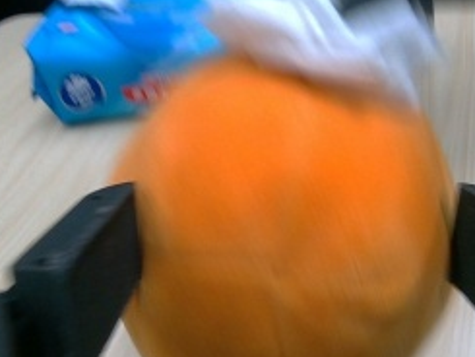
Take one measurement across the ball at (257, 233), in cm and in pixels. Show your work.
Physical size ≈ 6.5 cm
Opposite edges: (142, 233), (446, 233)
Apparent size = 446 - 142 = 304 px
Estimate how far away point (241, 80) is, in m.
0.10
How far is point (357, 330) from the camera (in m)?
0.08
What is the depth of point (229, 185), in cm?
8.2
